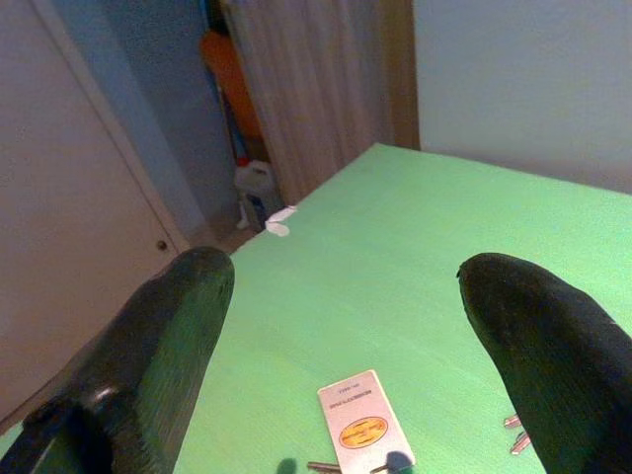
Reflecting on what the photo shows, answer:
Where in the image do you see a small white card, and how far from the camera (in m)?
(363, 434), 0.297 m

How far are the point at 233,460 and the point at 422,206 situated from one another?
33.8cm

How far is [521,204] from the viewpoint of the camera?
45.3 centimetres

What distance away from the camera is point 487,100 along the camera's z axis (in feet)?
1.57

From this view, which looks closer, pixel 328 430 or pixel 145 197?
pixel 328 430

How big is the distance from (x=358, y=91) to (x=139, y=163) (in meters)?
0.59

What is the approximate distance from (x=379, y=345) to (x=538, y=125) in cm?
31.8

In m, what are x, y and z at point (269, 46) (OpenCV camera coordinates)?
(-0.099, -0.387, 0.812)

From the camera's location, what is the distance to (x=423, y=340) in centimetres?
34.6

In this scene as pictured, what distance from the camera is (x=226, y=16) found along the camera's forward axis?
2.719 feet

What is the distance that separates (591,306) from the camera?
71 millimetres

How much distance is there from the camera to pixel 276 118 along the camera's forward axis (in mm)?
925

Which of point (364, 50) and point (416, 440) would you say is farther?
point (364, 50)

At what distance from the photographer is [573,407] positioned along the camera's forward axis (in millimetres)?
64

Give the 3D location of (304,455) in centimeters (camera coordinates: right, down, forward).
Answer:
(-1.0, 15.9, 29.5)

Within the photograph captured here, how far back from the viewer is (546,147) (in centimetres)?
47.0

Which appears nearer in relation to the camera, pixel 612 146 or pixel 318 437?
pixel 318 437
